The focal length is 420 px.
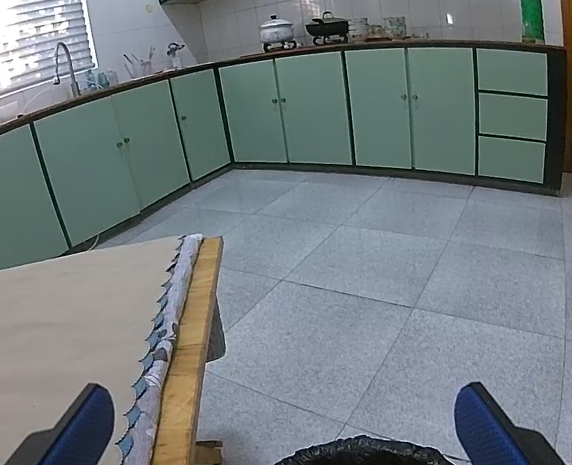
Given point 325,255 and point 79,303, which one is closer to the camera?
point 79,303

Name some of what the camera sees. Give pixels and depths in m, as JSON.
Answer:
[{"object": "floor", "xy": [420, 291], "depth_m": 1.274}]

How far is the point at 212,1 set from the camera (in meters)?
2.923

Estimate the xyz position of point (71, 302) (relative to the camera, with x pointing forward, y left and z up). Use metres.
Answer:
(0.538, 0.309, -0.096)

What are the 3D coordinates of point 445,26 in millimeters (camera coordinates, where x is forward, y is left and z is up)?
(2180, -959, 1273)

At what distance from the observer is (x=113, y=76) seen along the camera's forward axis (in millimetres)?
2494

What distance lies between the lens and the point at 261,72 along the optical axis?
2430 mm

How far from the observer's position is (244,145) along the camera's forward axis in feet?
9.018

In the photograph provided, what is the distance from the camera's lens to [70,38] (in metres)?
2.182

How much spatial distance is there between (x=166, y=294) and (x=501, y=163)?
1914 millimetres

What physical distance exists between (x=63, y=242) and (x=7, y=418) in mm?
1729

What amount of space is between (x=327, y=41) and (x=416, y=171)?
0.968 m

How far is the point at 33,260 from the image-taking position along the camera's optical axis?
1721 millimetres

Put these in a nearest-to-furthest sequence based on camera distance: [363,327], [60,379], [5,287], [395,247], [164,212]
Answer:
1. [60,379]
2. [5,287]
3. [363,327]
4. [395,247]
5. [164,212]

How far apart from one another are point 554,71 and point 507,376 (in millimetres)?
1484

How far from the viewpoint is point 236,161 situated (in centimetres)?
284.2

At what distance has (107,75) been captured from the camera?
2448mm

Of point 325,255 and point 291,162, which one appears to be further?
point 291,162
